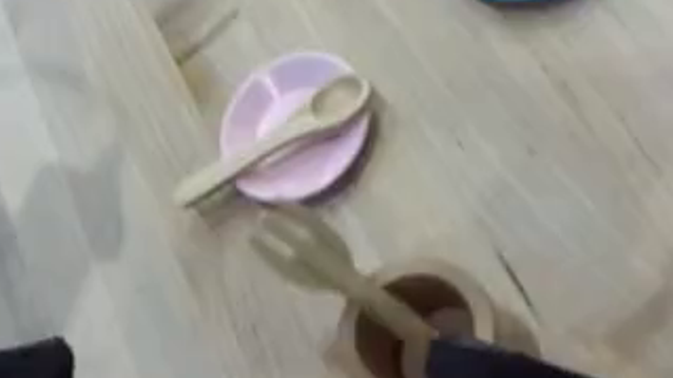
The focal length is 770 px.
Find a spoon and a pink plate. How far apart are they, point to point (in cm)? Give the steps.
Spoon: at (336, 102), depth ≈ 36.3 cm
Pink plate: at (281, 85), depth ≈ 39.0 cm
Offset in the image plane ≈ 2.9 cm
Depth offset = 39.0 - 36.3 = 2.7 cm
Total distance = sqrt(offset in the image plane^2 + depth offset^2) = sqrt(2.9^2 + 2.7^2) = 4.0 cm
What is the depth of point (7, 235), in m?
0.465
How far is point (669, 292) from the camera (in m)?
0.293
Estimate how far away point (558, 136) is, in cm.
32.7
